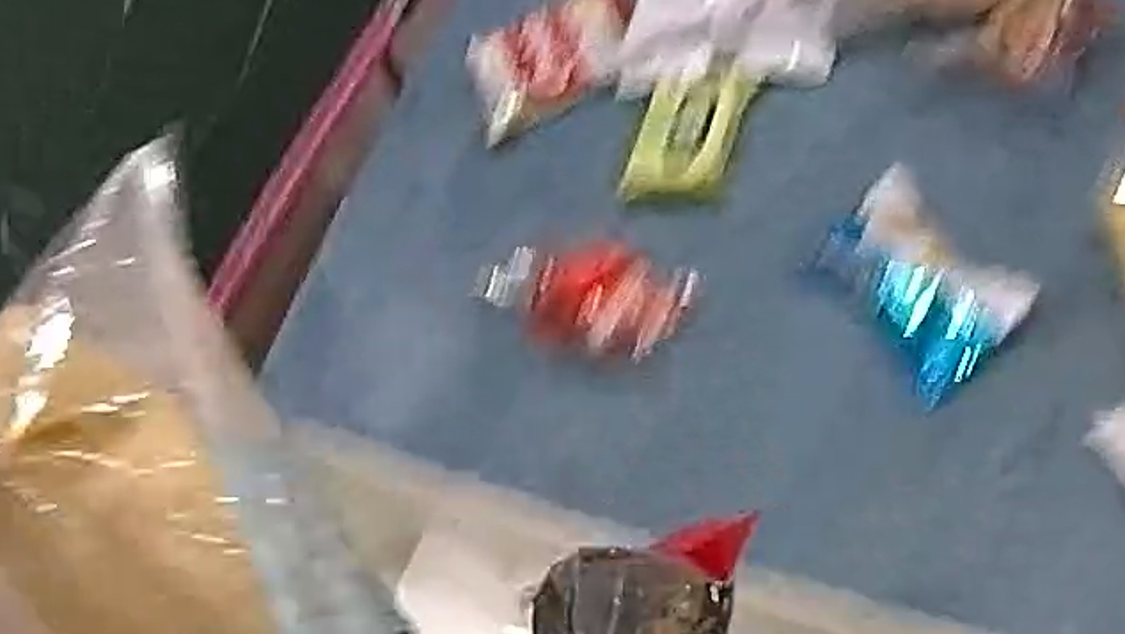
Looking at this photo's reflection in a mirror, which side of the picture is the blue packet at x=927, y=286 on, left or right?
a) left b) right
a) left

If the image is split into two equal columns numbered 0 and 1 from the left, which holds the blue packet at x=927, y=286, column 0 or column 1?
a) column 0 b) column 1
b) column 1

